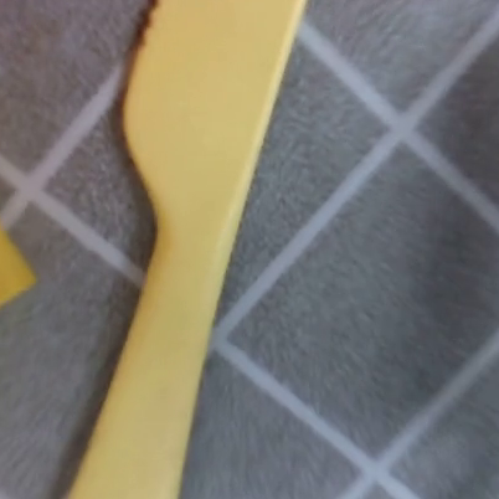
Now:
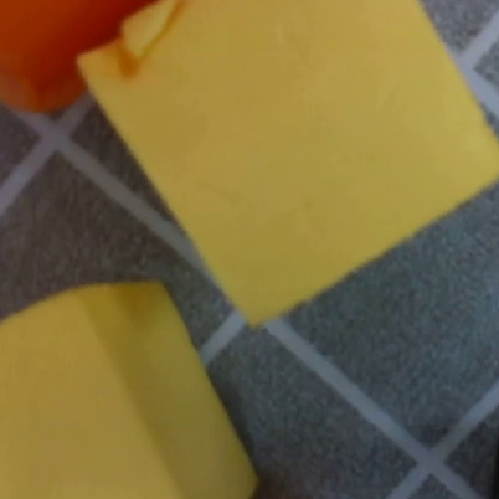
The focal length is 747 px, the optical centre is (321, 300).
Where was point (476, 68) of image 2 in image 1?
[42, 193]
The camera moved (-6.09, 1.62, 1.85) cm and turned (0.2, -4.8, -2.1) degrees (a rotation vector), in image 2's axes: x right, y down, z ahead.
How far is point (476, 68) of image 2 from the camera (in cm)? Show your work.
Same point in image 1: (42, 193)
Lens distortion: small
Corrected for the turn = (42, 193) rotated by (-0.2, 4.8, 2.1) degrees = (115, 190)
Disparity in x = 115 − 476 = -361 px
Pixels from centre = 115 − 321 = -206 px
Depth = (focal length × move right − pixels from centre × move ahead) ÷ disparity = (747 × (-6.09) − (-206) × 1.85) ÷ (-361) = (-4549.23 − (-381.1)) ÷ (-361) = -4168.13 ÷ (-361) = 11.5 cm
